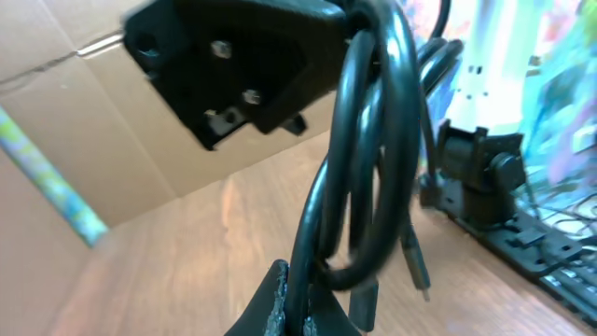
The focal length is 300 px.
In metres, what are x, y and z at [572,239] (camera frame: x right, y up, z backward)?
(0.319, -0.083, -0.351)

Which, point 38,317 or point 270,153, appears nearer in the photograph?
point 38,317

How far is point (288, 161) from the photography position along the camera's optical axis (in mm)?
831

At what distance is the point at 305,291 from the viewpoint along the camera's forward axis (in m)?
0.069

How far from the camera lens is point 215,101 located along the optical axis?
14.2 cm

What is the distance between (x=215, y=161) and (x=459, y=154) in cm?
66.3

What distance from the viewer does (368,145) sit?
6.5 centimetres

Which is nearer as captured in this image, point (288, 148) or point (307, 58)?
point (307, 58)

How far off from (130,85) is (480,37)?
73.8 cm

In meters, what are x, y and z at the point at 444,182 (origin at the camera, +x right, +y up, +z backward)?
(0.239, -0.023, -0.498)

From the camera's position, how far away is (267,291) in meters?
0.071

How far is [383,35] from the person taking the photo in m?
0.061

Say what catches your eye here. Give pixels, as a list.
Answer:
- cables [374,160]
- small plug [417,266]

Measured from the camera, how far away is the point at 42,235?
676mm

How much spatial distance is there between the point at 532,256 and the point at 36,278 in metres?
0.863

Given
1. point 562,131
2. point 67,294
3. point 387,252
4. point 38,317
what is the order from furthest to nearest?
point 562,131 > point 67,294 > point 38,317 > point 387,252

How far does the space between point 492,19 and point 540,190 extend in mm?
1371

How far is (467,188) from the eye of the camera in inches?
15.85
